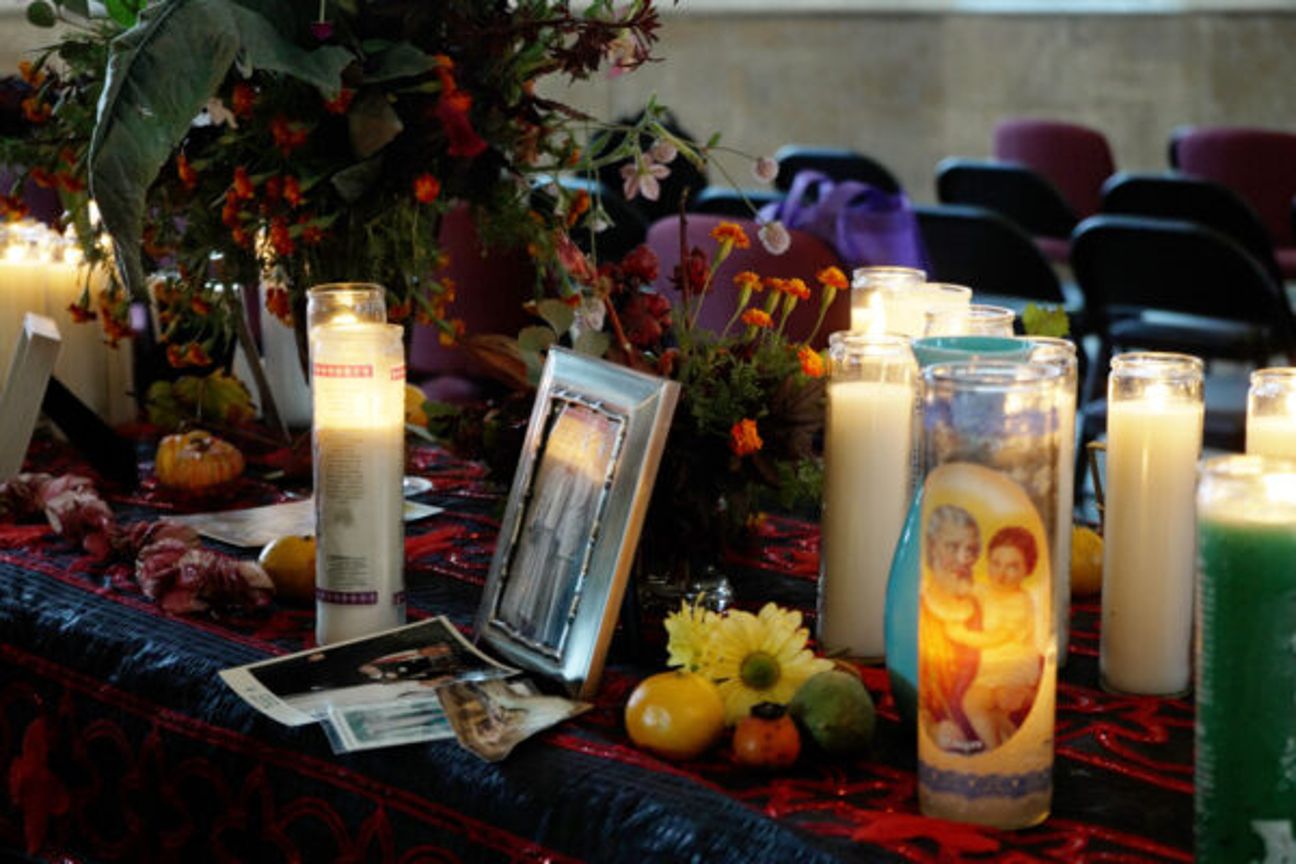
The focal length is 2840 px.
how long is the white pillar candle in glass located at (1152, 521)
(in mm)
188 millimeters
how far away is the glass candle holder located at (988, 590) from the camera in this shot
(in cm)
137.6 centimeters
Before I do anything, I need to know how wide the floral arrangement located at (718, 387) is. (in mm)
195 millimeters
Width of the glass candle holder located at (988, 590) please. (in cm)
6.3 centimeters
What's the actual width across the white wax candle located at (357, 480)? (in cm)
4.9 centimeters
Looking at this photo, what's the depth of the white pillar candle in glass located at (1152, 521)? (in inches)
61.5 inches
